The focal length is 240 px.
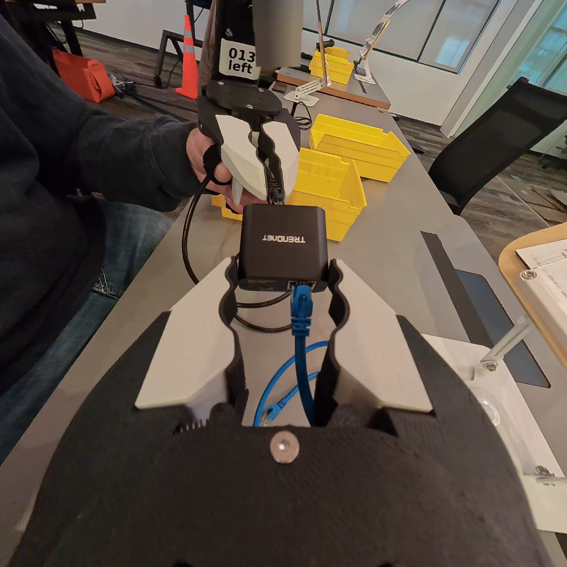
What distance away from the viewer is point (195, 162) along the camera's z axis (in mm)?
274

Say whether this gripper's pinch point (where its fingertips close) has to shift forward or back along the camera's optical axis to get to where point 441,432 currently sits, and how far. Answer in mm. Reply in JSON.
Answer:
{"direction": "back", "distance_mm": 97}

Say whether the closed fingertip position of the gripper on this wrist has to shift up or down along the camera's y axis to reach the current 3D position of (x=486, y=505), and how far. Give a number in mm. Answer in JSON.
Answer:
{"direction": "down", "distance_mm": 57}

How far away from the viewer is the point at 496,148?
1005 millimetres

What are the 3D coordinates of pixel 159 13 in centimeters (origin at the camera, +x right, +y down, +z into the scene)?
(-184.9, -404.5, 355.9)

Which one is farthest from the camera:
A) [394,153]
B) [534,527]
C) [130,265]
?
[394,153]

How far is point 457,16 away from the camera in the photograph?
11.311 feet

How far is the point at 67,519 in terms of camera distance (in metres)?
0.04

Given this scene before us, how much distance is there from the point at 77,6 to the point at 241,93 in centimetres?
309.5

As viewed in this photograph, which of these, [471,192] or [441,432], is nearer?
[441,432]

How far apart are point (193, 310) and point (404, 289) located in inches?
18.61

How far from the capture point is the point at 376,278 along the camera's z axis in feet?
1.58

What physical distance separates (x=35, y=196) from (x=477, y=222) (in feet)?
9.78

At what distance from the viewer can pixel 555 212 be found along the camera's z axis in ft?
9.24

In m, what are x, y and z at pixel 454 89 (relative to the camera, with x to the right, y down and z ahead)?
(2.860, -3.261, 3.989)

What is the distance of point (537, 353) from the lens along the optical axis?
433 millimetres

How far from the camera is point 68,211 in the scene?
340 millimetres

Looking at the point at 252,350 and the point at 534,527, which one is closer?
the point at 534,527

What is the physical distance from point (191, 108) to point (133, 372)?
11.707ft

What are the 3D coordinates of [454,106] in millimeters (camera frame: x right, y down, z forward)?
(2973, -3071, 4133)

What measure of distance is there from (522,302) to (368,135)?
833 mm

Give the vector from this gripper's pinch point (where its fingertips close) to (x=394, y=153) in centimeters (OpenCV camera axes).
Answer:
(34.2, -38.7, 58.1)

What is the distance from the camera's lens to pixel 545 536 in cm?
26.1

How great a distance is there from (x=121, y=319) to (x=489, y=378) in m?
0.55

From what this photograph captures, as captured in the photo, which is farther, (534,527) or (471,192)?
(471,192)

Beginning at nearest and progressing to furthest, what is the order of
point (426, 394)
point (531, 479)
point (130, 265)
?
point (426, 394) → point (531, 479) → point (130, 265)

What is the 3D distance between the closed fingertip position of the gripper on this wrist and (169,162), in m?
0.24
